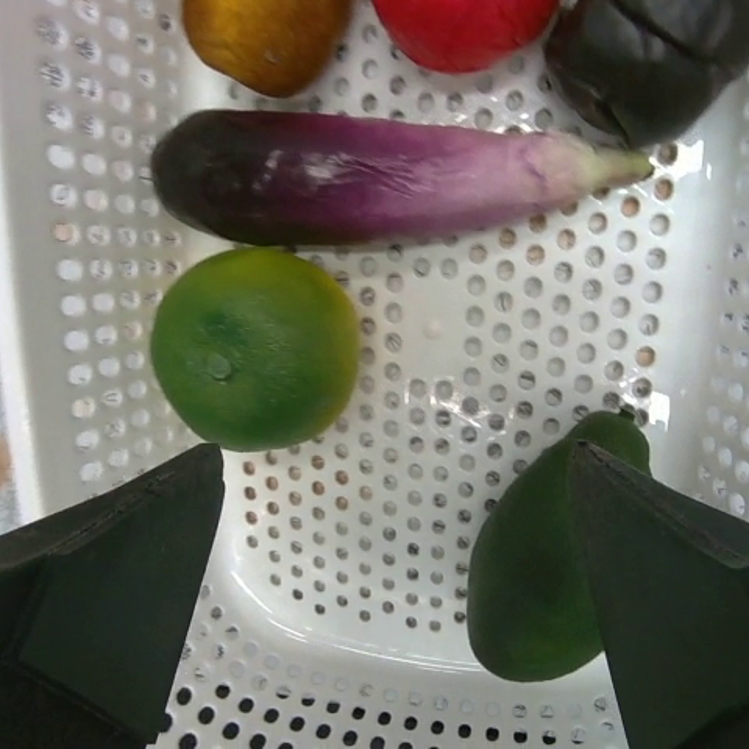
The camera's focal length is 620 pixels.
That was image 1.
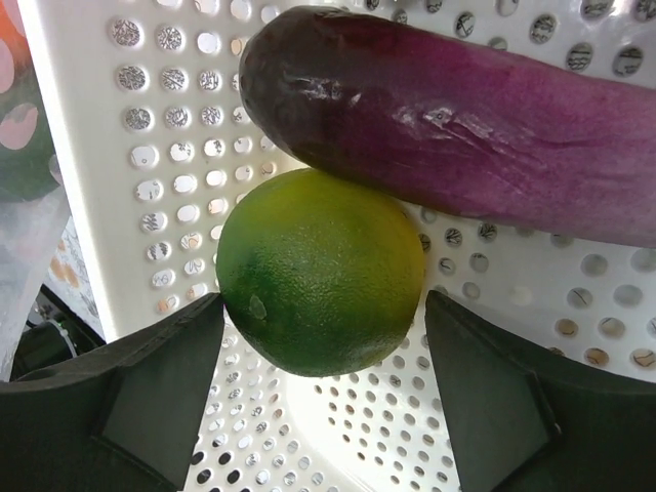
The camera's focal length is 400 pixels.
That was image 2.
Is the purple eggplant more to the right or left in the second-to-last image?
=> left
